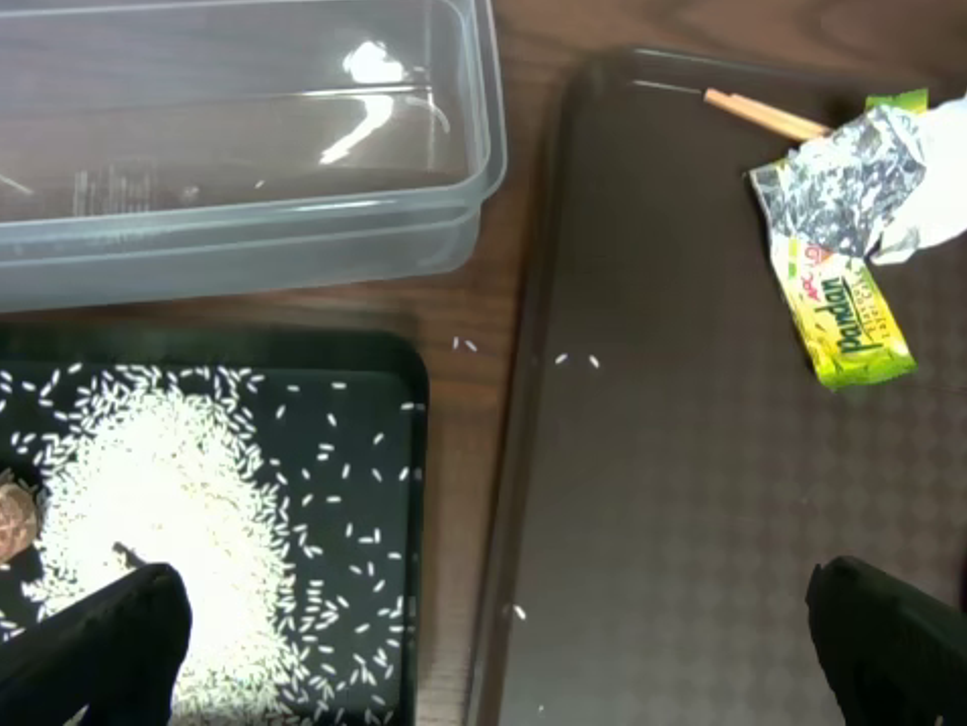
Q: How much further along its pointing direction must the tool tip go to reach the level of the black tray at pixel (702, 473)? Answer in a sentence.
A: The forward distance from the fingertips along the gripper's axis to the black tray at pixel (702, 473) is 19.7 cm.
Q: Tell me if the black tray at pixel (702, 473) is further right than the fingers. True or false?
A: True.
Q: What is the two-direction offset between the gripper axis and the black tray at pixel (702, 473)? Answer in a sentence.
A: The sideways and vertical offset from the gripper's axis to the black tray at pixel (702, 473) is 9.9 cm right and 12.0 cm down.
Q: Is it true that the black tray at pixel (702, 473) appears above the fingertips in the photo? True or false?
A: True.
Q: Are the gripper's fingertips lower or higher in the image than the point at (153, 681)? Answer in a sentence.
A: In the image, the gripper's fingertips appear higher than the point at (153, 681).
